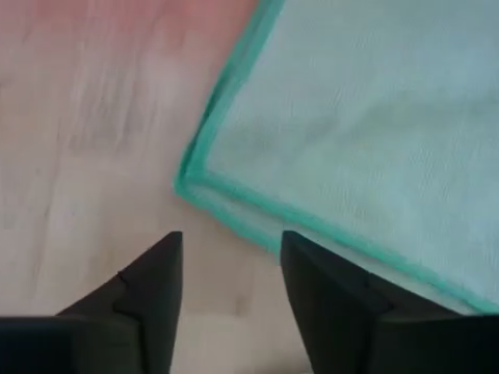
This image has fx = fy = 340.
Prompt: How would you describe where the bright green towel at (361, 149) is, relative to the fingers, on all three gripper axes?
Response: Right: 0.070 metres, then up: 0.017 metres, then forward: 0.071 metres.

